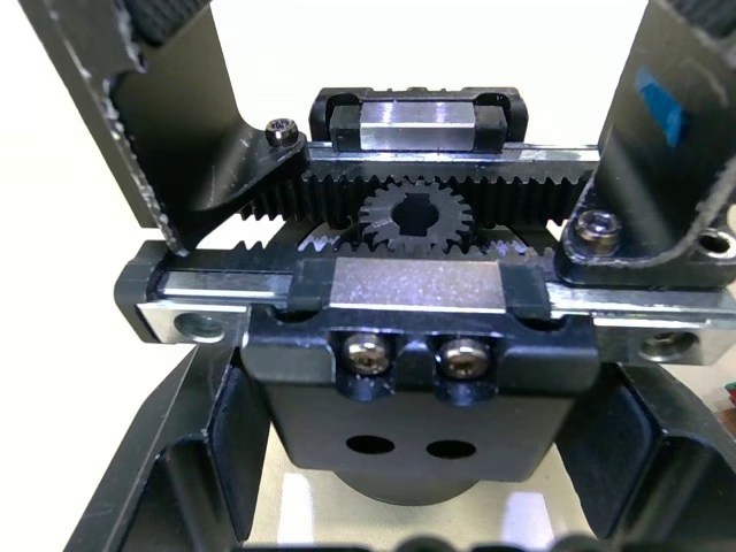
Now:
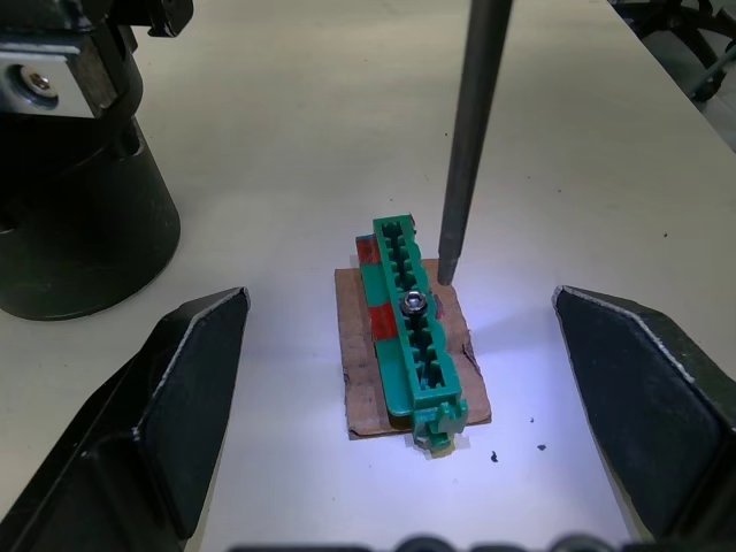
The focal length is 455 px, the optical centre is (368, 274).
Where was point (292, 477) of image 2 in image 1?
out of view
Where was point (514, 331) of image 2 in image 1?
out of view
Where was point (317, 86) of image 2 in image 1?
hidden
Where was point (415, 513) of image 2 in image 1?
out of view
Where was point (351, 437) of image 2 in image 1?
out of view
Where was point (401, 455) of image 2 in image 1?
out of view
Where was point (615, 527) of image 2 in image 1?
out of view
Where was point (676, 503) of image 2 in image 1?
on the gripper
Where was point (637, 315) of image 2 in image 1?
on the gripper
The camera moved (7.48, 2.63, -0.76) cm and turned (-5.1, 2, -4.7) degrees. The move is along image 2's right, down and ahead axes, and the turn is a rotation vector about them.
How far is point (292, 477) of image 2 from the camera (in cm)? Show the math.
Same point in image 1: out of view, so can't triangulate
Depth ≈ 8.1 cm
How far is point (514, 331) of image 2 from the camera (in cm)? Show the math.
Same point in image 1: out of view, so can't triangulate
Depth ≈ 9.8 cm
